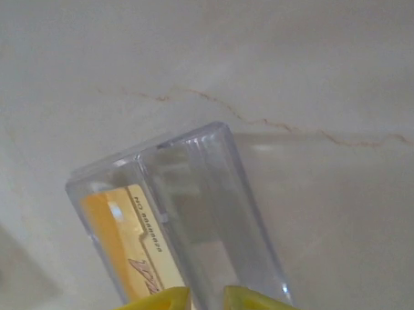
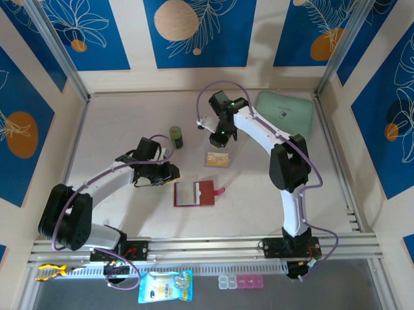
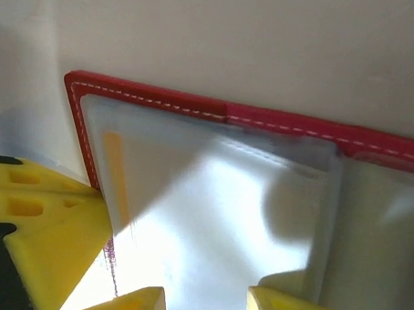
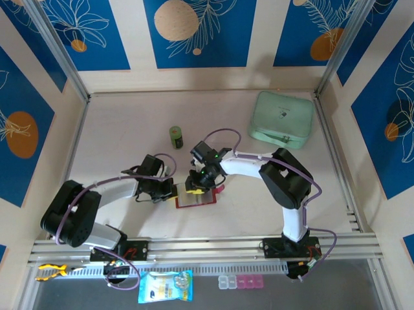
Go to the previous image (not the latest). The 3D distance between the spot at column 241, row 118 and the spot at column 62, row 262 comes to 3 inches.
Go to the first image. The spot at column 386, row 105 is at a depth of 7 inches.
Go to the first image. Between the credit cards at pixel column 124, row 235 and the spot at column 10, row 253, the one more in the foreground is the credit cards at pixel column 124, row 235.
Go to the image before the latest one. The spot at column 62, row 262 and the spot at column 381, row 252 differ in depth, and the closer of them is the spot at column 381, row 252.
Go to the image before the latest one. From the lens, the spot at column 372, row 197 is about 3 inches away.
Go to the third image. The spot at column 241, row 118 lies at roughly 3 inches from the camera.
